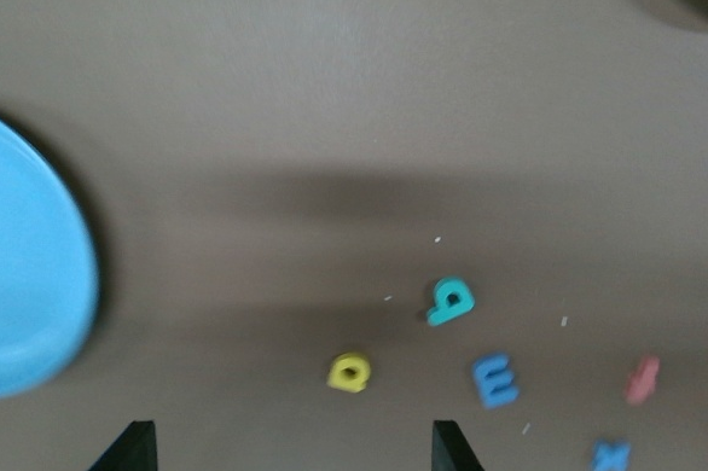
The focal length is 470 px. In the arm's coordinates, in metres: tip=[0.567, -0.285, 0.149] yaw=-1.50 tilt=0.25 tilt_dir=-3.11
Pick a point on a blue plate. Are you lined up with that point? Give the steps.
Blue plate: pixel (16, 272)
Where the gripper would land: (310, 272)
Gap right in the picture ≈ -0.191 m
Gap up in the picture ≈ 0.007 m
Picture right, in the arm's axes = (cos(yaw), sin(yaw)) = (cos(-1.50), sin(-1.50)) = (0.071, -0.997)
Picture up, in the arm's axes = (-sin(yaw), cos(yaw)) = (0.997, 0.071)
Move = gap right × picture right + gap up × picture up = -0.191 × (0.071, -0.997) + 0.007 × (0.997, 0.071) = (-0.007, 0.191) m
Goal = tip + move = (0.567, -0.285) + (-0.007, 0.191) = (0.560, -0.094) m
Length of the move = √((-0.007)² + 0.191²) = 0.191 m
Lined up (within 0.02 m)? 0.191 ≥ 0.02, so no
